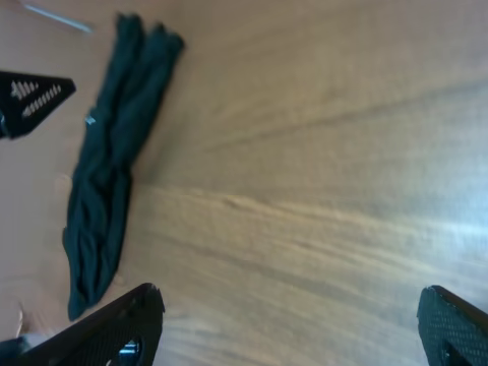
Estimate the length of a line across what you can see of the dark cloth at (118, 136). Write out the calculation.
Real span ≈ 54.9 cm
Opposite edges: (68, 305), (150, 33)
Apparent span = sqrt((150 - 68)^2 + (305 - 33)^2) = 284 px
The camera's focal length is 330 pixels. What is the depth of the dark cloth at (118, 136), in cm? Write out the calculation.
Depth = focal length * real span / apparent span = 330 * 54.9 / 284 = 63.8 cm
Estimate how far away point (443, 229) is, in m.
0.258
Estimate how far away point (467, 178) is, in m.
0.252
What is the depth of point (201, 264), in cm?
43.3
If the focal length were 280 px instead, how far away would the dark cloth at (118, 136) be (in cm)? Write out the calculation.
Depth = focal length * real span / apparent span = 280 * 54.9 / 284 = 54.1 cm
